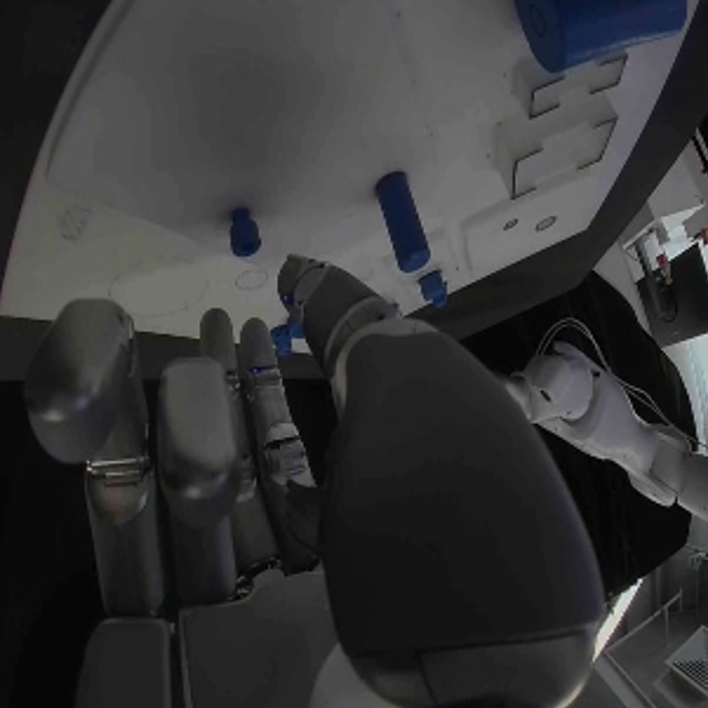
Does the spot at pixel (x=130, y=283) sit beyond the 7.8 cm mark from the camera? yes
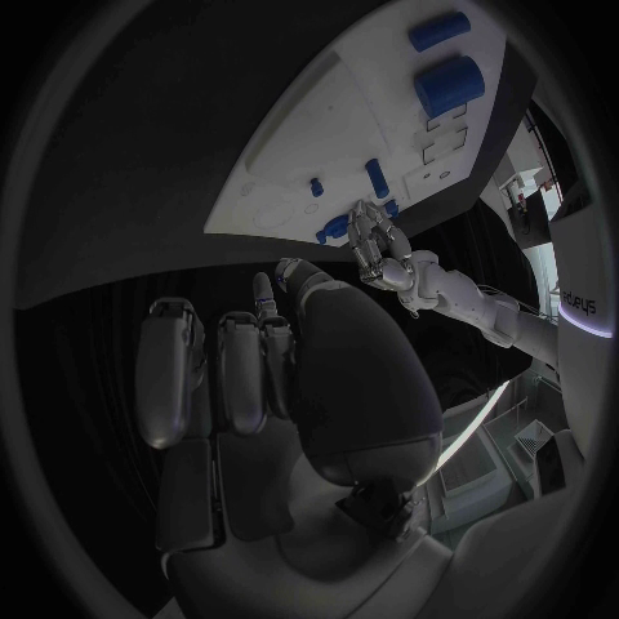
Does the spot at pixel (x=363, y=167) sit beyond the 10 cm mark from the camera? yes
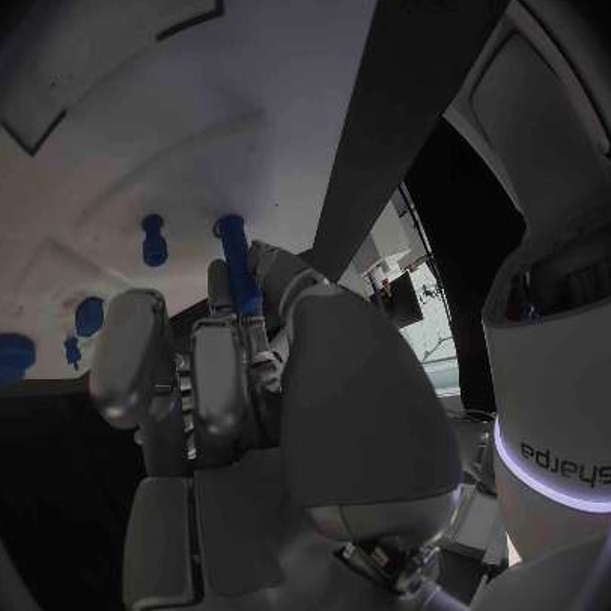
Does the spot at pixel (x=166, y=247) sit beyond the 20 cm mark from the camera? no
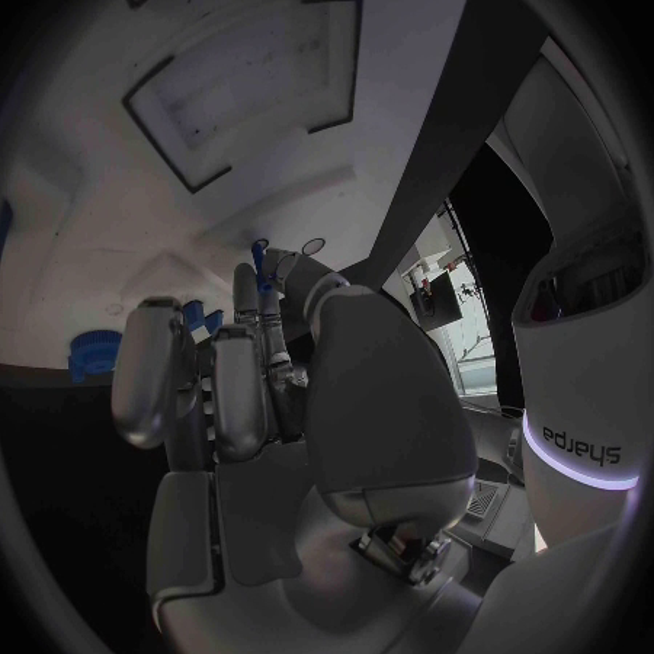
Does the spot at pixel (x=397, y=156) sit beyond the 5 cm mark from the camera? yes
